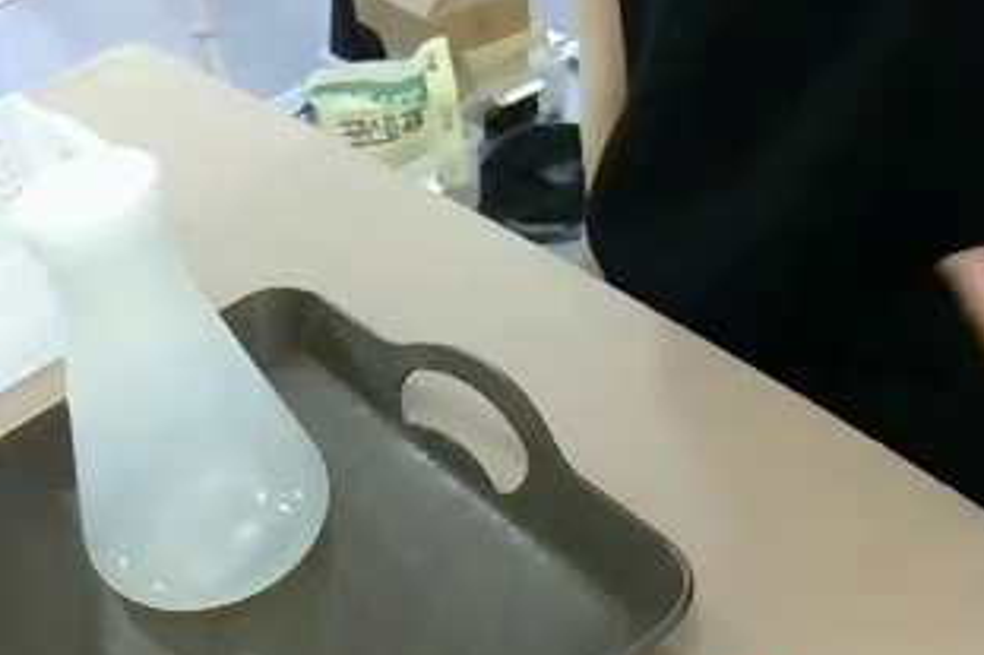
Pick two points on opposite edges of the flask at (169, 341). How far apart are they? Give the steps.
Real span ≈ 17.5 cm
Endpoints: (127, 148), (226, 603)
Span in the image = √((226 − 127)² + (603 − 148)²) = 466 px
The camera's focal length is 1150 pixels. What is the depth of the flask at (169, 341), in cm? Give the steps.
Distance = focal length × real span / span in the image = 1150 × 17.5 / 466 = 43.2 cm
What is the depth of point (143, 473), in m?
0.411
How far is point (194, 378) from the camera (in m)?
0.403
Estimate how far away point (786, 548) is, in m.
0.429
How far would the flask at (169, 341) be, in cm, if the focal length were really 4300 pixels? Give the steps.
Distance = focal length × real span / span in the image = 4300 × 17.5 / 466 = 161.5 cm
